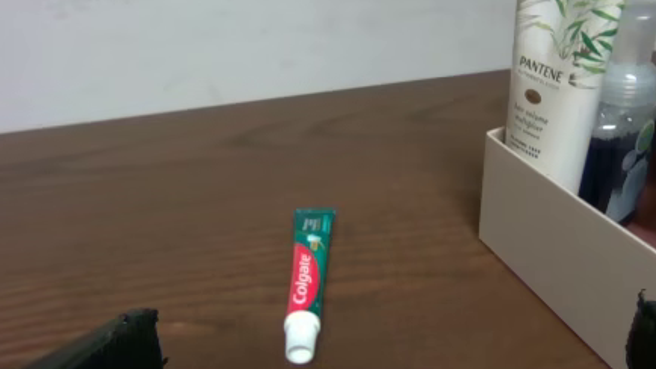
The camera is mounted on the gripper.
> If we only count the gripper's forward direction, how far is the bottle near (631, 100) from the fingertips?
Approximately 8.5 inches.
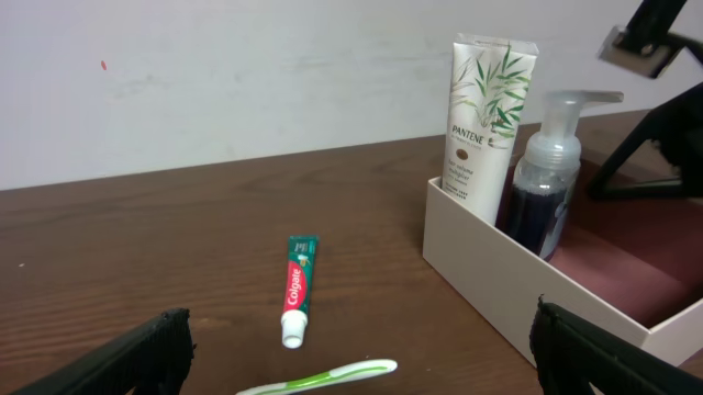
> If we only count the gripper's forward direction, how far is the toothbrush from the fingertips?
Approximately 4.2 inches.
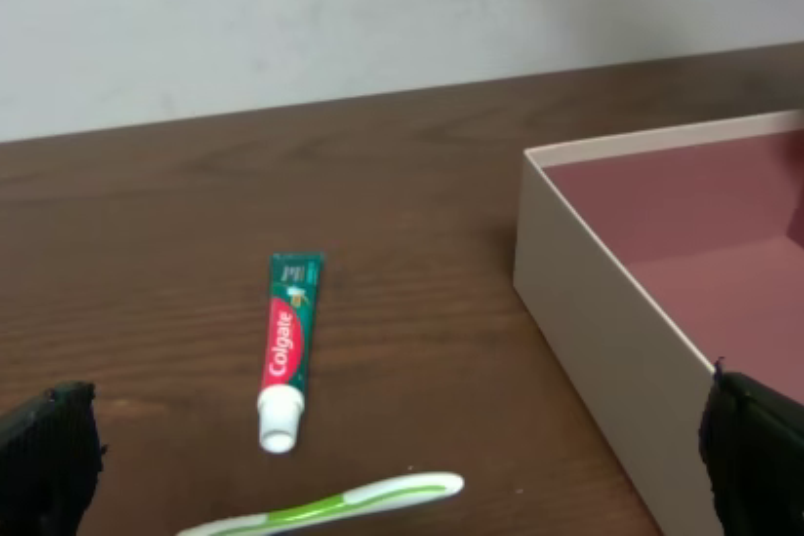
> If we only count the gripper's forward direction, how far is the toothbrush from the fingertips?
Approximately 4.3 inches.
